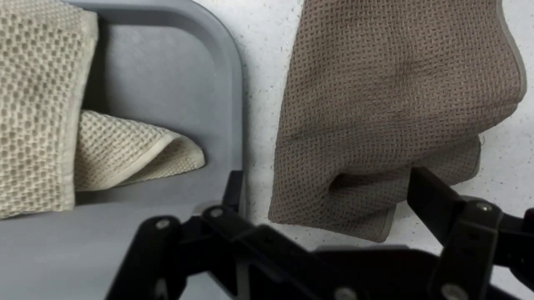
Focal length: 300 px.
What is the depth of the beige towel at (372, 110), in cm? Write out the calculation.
True size ~ 16.1 cm
Opposite edges: (284, 97), (488, 128)
Size in pixels = sqrt((488 - 284)**2 + (128 - 97)**2) = 206 px
Depth = focal length * true size / size in pixels = 300 * 16.1 / 206 = 23.4 cm
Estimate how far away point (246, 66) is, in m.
0.248
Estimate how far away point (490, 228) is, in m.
0.095
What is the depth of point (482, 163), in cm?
29.5
